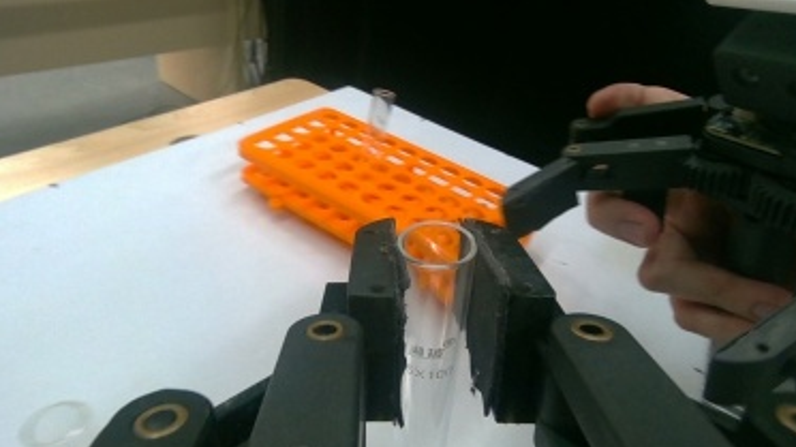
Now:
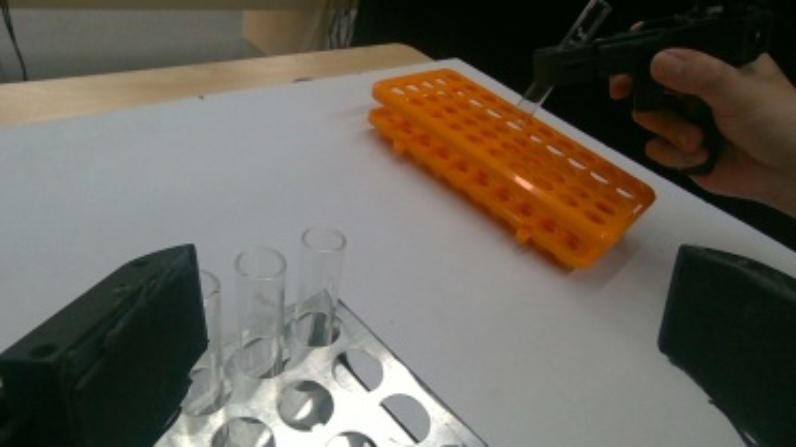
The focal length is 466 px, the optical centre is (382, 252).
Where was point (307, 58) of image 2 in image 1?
[189, 113]
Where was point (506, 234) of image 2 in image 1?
hidden
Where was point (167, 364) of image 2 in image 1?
on the gripper
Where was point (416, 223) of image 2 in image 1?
[296, 288]
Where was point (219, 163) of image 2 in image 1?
[70, 262]
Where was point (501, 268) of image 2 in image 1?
hidden
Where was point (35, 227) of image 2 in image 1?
out of view
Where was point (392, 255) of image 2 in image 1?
[268, 333]
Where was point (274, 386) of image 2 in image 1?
out of view
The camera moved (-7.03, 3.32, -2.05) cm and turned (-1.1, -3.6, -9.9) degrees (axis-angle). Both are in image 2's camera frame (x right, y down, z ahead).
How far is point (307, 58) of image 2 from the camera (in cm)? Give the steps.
Same point in image 1: (189, 113)
Lens distortion: small
Without the rotation = (189, 113) rotated by (1.1, 3.6, 9.9) degrees = (248, 78)
Parallax in x = 248 - 307 = -59 px
Pixels from centre = 248 - 382 = -134 px
Depth = (focal length · move right - pixels from centre · move ahead) / parallax = (466 · (-7.03) - (-134) · (-2.05)) / (-59) = (-3275.98 - 274.7) / (-59) = -3550.68 / (-59) = 60.2 cm
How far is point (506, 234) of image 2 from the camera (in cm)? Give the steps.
Same point in image 1: hidden, so can't triangulate
Estimated depth ≈ 38.2 cm
